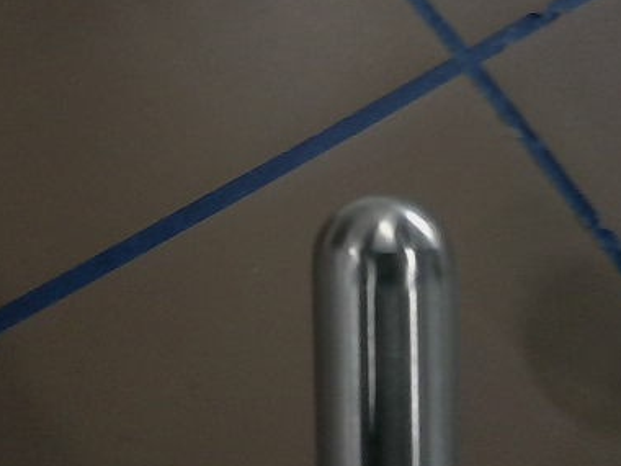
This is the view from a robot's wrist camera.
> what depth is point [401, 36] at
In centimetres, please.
Approximately 38 centimetres.
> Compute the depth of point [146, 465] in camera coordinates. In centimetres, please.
Approximately 32 centimetres.
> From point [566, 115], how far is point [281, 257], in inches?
Approximately 6 inches.
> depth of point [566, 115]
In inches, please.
Approximately 15 inches.
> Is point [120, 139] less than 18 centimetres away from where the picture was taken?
No.
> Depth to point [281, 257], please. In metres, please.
Approximately 0.35 metres.
